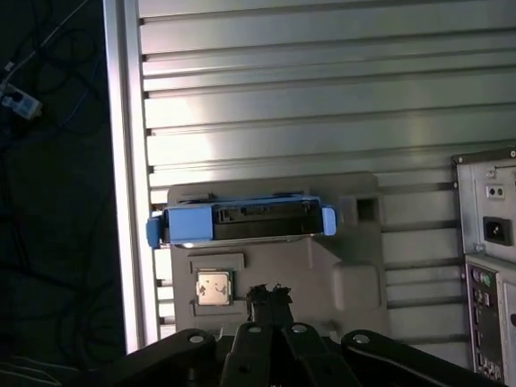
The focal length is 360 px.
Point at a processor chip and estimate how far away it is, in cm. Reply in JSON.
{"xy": [214, 284], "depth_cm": 35.0}
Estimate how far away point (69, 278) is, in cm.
118.1
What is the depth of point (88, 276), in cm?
118.2
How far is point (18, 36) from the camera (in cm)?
119.7
